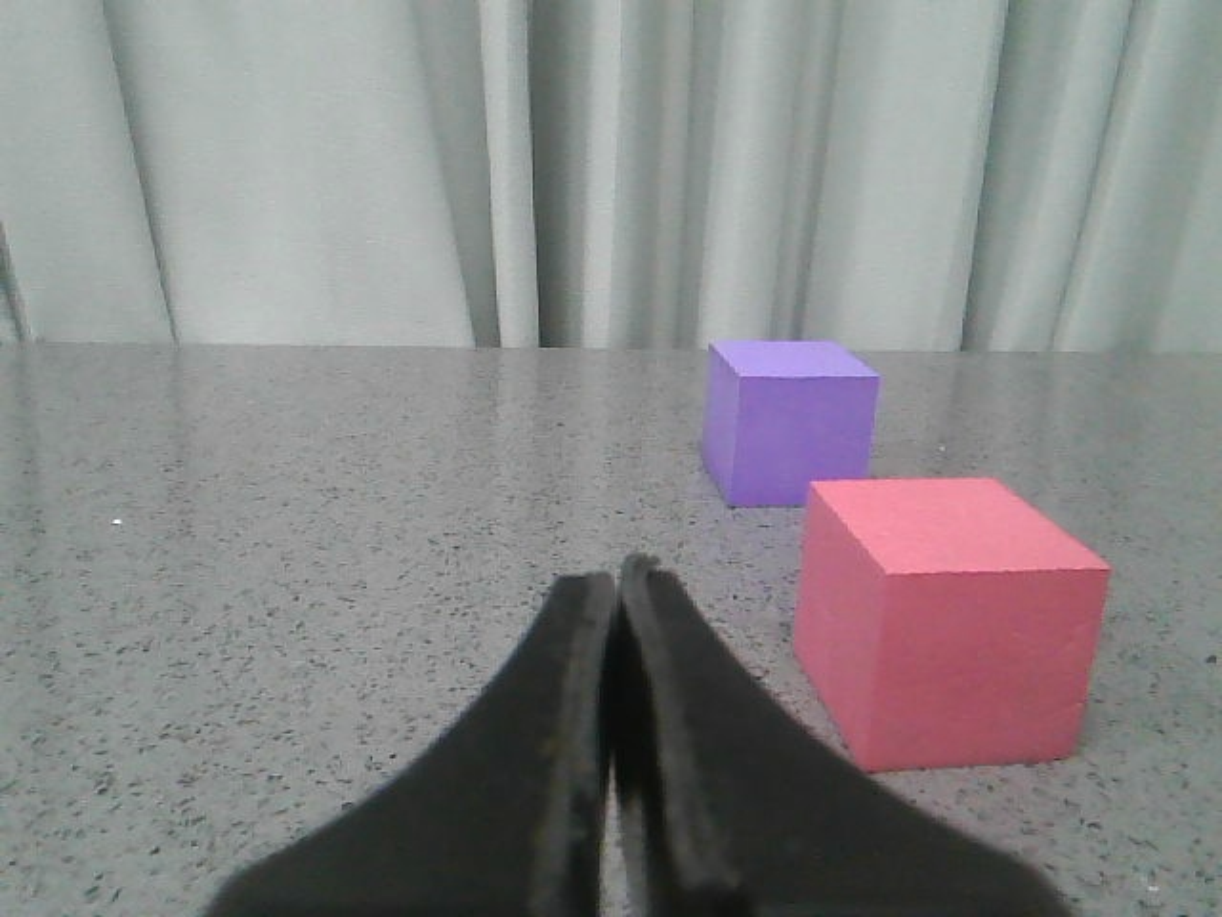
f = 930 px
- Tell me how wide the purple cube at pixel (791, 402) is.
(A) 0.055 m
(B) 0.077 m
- (B) 0.077 m
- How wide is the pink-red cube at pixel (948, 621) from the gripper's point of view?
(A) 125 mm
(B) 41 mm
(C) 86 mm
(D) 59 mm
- (C) 86 mm
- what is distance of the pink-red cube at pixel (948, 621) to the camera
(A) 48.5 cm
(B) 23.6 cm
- (B) 23.6 cm
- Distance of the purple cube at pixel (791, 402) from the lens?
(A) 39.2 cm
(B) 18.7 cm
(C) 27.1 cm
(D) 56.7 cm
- (A) 39.2 cm
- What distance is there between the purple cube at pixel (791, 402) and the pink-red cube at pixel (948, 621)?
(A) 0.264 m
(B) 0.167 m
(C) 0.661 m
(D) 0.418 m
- (B) 0.167 m
